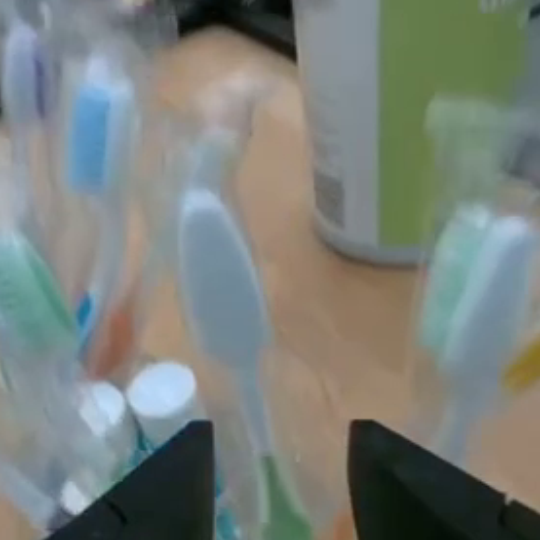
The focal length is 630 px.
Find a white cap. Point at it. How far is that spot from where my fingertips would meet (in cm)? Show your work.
Where the fingertips would meet: at (280, 444), depth ≈ 10.9 cm
White cap: at (162, 392), depth ≈ 20.0 cm
Ahead = object depth - fingertip depth = 20.0 - 10.9 = 9.1 cm
Right of the fingertips ≈ -2.8 cm
Down from the fingertips ≈ -0.1 cm
Total distance = √(ahead² + right² + down²) = √(9.1² + (-2.8)² + (-0.1)²) = 9.5 cm
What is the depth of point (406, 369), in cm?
30.7
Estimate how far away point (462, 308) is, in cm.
10.9
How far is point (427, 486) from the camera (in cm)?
7.8
